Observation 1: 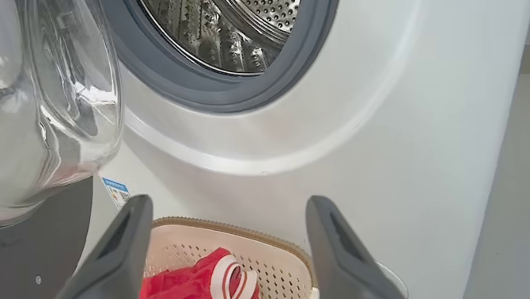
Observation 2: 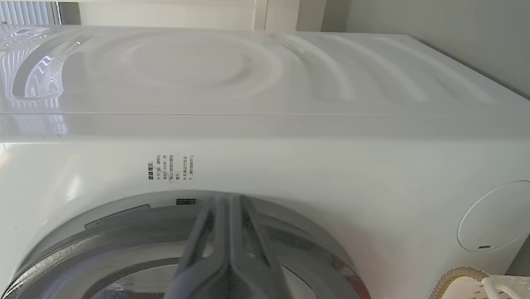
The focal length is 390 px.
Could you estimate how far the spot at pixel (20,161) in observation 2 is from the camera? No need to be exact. about 30 centimetres
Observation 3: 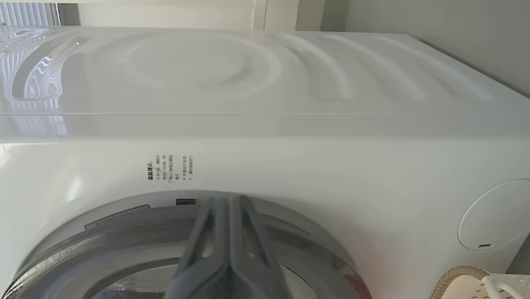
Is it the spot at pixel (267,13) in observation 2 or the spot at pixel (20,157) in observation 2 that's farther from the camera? the spot at pixel (267,13) in observation 2
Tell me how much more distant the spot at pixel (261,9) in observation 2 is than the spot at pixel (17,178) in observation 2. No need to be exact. about 79 centimetres
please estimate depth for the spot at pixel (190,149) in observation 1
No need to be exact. about 50 centimetres
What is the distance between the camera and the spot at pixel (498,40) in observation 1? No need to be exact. about 26 centimetres
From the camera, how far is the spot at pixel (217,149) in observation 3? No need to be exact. about 34 centimetres
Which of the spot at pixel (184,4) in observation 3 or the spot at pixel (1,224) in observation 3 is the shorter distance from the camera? the spot at pixel (1,224) in observation 3
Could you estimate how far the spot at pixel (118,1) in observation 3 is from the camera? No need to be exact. about 101 centimetres
